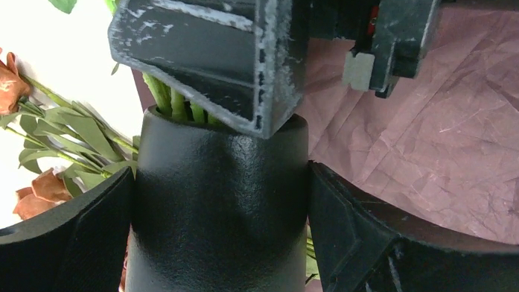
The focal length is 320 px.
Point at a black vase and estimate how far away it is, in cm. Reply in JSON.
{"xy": [217, 246], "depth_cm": 10.8}
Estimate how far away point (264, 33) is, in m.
0.07
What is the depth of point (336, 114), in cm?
17.2
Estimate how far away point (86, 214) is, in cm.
8.8
